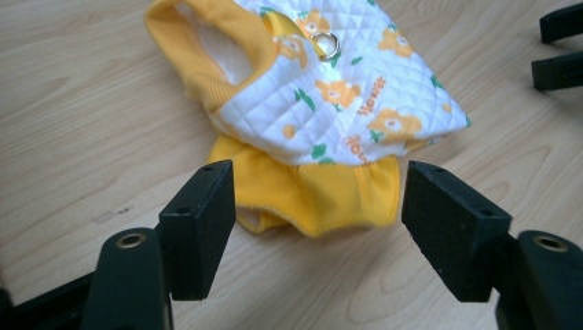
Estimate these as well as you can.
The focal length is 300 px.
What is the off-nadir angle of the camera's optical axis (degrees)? 32
